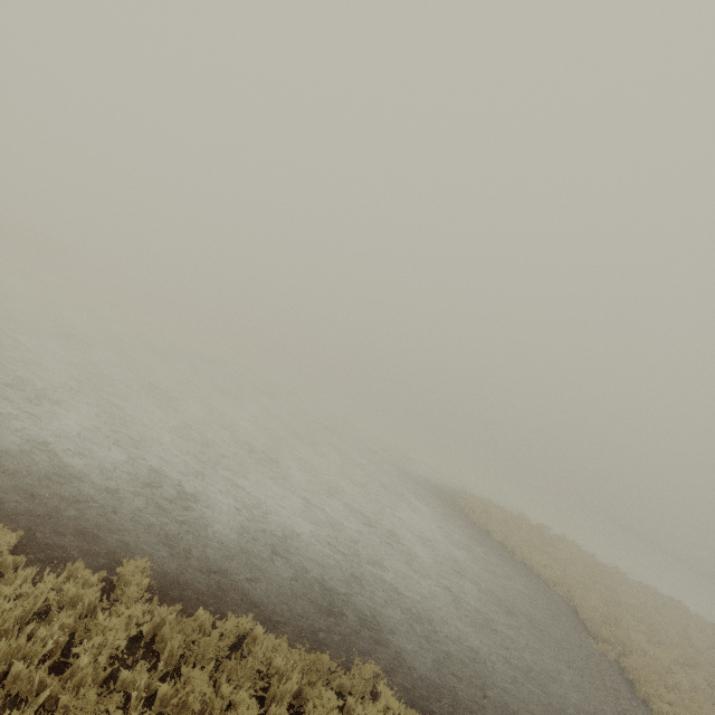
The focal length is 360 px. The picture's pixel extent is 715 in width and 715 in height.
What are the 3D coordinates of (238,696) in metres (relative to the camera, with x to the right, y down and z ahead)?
(-1.41, 4.01, 4.23)

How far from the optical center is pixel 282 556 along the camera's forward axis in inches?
328

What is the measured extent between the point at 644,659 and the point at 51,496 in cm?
1643

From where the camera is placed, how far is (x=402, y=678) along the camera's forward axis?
660 cm

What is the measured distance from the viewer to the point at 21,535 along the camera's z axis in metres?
5.59

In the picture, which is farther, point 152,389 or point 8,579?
point 152,389

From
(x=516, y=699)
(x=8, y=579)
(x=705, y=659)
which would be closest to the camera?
(x=8, y=579)

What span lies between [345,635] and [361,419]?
2867 cm

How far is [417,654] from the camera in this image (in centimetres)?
743

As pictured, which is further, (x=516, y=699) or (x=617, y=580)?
(x=617, y=580)

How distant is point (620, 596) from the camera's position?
17.7 metres

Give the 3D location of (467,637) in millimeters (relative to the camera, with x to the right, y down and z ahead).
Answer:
(2734, 6954, 8883)

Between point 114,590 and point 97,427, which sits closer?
point 114,590

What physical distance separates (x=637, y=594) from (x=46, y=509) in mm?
26880

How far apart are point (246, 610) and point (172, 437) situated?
6922 mm

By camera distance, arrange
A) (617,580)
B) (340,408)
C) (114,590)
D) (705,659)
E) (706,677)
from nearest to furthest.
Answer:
(114,590)
(706,677)
(705,659)
(617,580)
(340,408)

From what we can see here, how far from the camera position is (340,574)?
8.80 metres

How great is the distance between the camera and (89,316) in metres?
21.6

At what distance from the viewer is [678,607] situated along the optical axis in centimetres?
2073

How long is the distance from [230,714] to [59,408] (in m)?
9.29

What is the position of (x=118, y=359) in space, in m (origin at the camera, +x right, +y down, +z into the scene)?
(-11.04, 0.08, 16.55)
